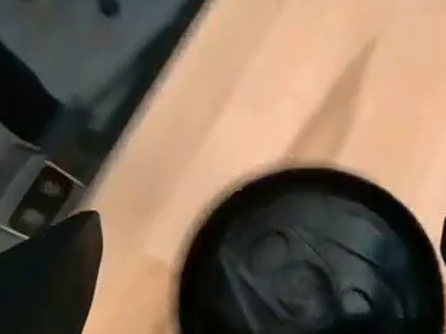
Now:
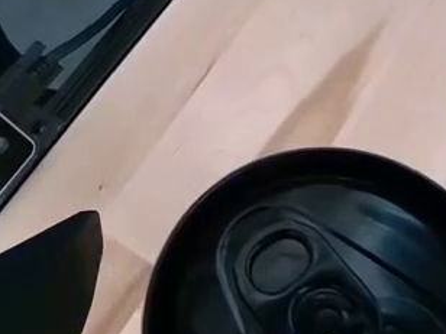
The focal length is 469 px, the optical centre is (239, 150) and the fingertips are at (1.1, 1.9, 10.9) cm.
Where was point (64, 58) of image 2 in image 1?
[98, 105]
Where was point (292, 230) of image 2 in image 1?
[282, 229]
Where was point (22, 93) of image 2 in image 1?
[66, 140]
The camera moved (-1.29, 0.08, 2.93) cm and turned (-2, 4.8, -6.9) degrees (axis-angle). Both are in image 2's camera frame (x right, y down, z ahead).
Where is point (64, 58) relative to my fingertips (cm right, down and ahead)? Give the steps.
In image 1: (98, 105)
Lens distortion: small
Without the rotation = (98, 105) rotated by (2, -4.8, 6.9) degrees = (61, 67)
Disparity in y = 67 − 58 = 9 px, too small to triangulate
Depth by eye ≈ 27.2 cm
Right of the camera = (x − centre x) × depth / focal length = (64 − 239) × 27.2 / 469 = -10.1 cm
Down from the camera = (y − centre y) × depth / focal length = (58 − 150) × 27.2 / 469 = -5.3 cm
From the fingertips = (right, down, depth) − fingertips = (-10.1, -5.3, 27.2) − (1.1, 1.9, 10.9) = (-11.2, -7.2, 16.3) cm
Would the fingertips close on that exact spot? no
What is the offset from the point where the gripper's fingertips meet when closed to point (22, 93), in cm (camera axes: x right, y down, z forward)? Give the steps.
In image 1: (66, 140)
Lens distortion: small
Without the rotation = (66, 140) rotated by (2, -4.8, 6.9) degrees = (23, 99)
Disparity in y = 99 − 93 = 6 px, too small to triangulate
Depth by eye ≈ 23.8 cm
Right of the camera = (x − centre x) × depth / focal length = (22 − 239) × 23.8 / 469 = -11.0 cm
Down from the camera = (y − centre y) × depth / focal length = (93 − 150) × 23.8 / 469 = -2.9 cm
From the fingertips = (right, down, depth) − fingertips = (-11.0, -2.9, 23.8) − (1.1, 1.9, 10.9) = (-12.1, -4.8, 12.9) cm
Would the fingertips close on that exact spot? no
